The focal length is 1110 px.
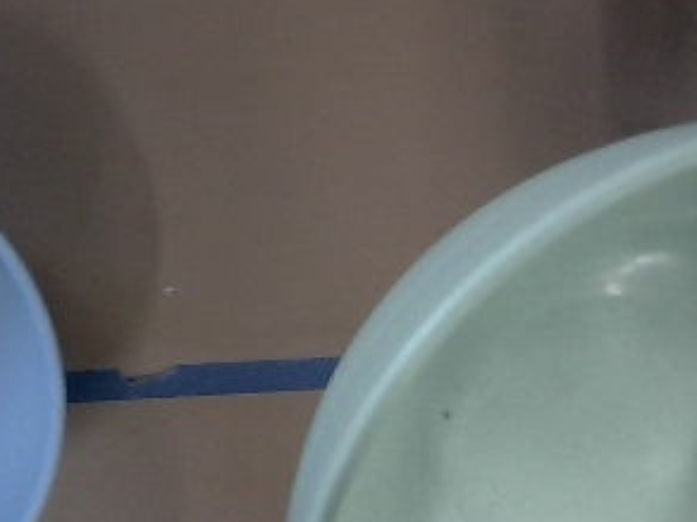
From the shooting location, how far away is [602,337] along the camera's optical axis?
0.612 ft

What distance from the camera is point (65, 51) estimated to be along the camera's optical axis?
311mm

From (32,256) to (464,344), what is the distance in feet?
0.589

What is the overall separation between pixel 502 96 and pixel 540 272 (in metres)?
0.164

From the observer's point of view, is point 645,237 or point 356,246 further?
point 356,246

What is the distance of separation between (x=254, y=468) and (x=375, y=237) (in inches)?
3.13

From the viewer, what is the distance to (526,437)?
0.624 feet

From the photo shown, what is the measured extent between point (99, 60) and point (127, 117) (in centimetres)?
1.8

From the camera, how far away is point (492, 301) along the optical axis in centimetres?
17.9

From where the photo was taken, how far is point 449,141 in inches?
13.07

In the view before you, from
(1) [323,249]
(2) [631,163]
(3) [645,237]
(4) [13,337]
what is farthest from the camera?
(1) [323,249]

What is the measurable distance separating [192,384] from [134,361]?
0.061 ft

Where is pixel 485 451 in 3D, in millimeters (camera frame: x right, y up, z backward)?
(22, -31, -190)

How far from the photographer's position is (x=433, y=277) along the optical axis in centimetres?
15.9

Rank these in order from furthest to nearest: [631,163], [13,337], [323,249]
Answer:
[323,249] → [13,337] → [631,163]

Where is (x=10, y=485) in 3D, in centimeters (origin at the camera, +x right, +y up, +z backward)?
(-9.0, -6.1, -29.3)

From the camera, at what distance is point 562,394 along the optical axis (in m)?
0.189

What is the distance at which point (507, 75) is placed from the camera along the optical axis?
0.331 meters

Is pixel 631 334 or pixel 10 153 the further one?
pixel 10 153

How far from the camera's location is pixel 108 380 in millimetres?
330

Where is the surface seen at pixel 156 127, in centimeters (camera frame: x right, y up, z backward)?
(-5.6, 3.9, -31.9)

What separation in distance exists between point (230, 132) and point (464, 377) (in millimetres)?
158

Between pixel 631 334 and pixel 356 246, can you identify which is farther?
pixel 356 246
